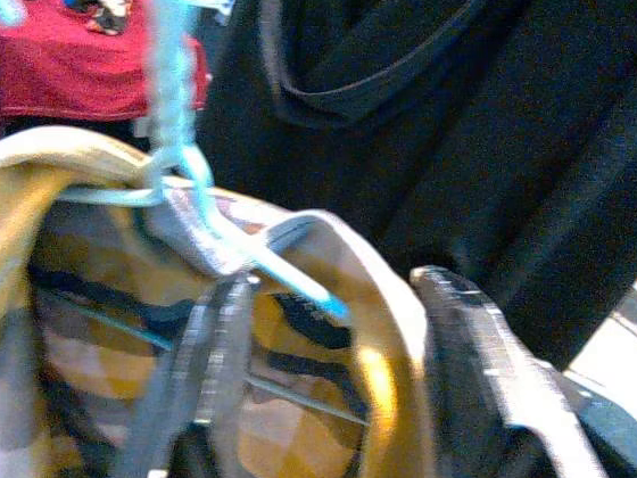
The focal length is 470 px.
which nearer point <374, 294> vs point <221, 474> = point <221, 474>
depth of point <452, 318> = 82 mm
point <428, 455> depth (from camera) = 80 mm
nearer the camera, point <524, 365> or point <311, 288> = point <524, 365>
